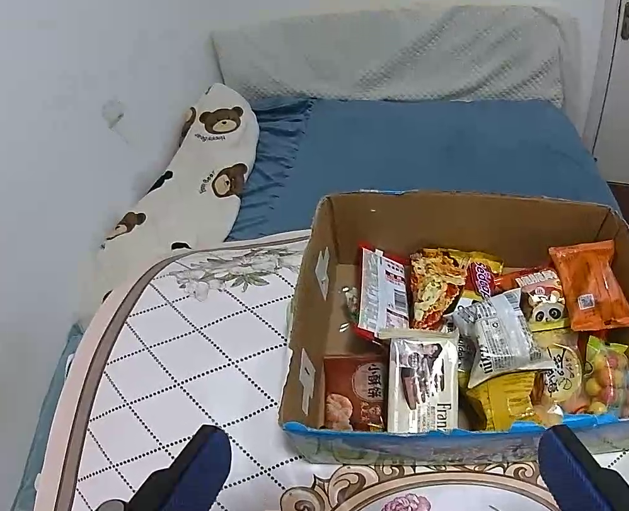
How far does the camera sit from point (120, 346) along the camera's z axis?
1.295ft

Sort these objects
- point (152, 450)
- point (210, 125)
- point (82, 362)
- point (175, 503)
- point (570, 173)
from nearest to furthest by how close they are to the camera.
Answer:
point (175, 503) < point (152, 450) < point (82, 362) < point (570, 173) < point (210, 125)

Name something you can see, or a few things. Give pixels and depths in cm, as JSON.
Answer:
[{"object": "flower-printed cloth", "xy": [204, 330], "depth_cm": 40.7}, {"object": "cardboard box", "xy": [311, 330], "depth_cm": 35.5}]

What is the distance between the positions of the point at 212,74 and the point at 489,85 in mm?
1244

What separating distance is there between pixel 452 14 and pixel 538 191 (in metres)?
0.88

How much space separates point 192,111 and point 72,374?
1339mm

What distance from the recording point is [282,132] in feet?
4.99

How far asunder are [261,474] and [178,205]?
40.35 inches

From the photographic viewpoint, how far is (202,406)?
35.2cm

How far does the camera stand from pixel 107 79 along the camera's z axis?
105.4 cm

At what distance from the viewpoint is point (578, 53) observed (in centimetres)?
126.4

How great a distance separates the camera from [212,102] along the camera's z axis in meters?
1.47

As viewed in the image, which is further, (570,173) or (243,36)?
(243,36)

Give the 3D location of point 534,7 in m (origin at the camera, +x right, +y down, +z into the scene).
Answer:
(0.824, -1.087, 1.173)

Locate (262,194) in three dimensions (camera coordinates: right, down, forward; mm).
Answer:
(-174, -202, 1258)

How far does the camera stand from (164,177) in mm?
1287

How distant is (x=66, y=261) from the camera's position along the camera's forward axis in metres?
0.94

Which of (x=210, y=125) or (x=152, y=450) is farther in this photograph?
(x=210, y=125)
